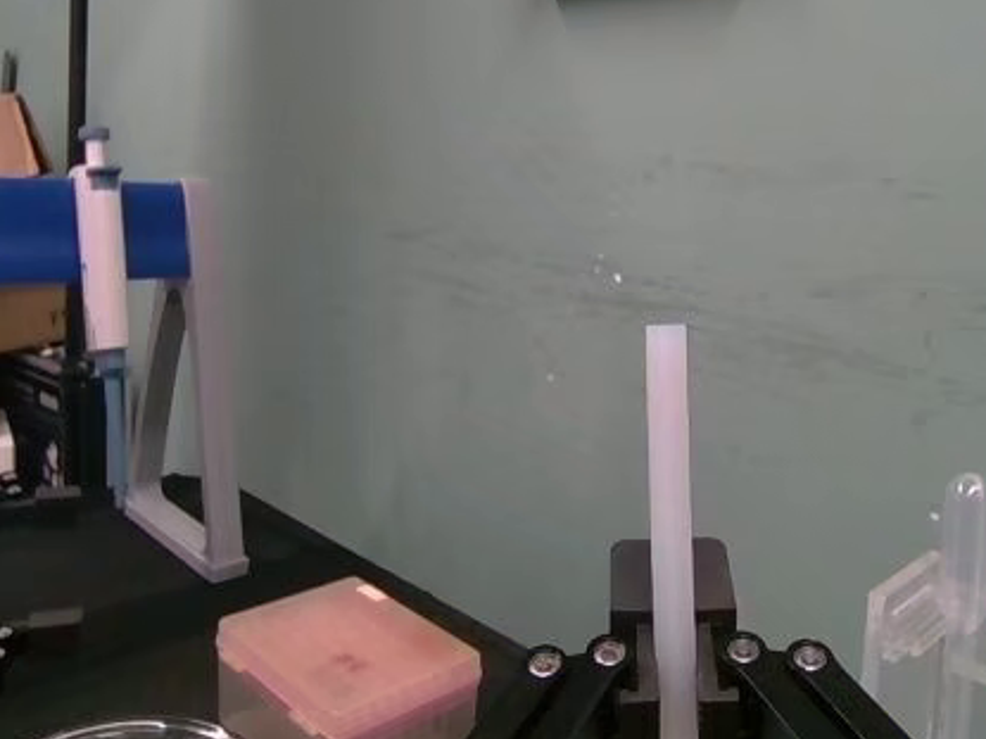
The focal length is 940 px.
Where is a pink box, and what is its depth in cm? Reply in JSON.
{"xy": [352, 692], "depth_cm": 42.7}
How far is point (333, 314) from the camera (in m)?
1.221
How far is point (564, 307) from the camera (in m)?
0.932
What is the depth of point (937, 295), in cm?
67.2
